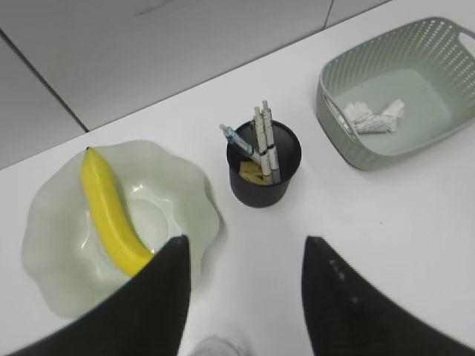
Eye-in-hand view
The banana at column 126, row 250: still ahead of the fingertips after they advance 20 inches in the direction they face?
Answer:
No
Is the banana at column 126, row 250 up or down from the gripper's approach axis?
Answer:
Down
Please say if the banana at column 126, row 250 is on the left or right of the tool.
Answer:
Left
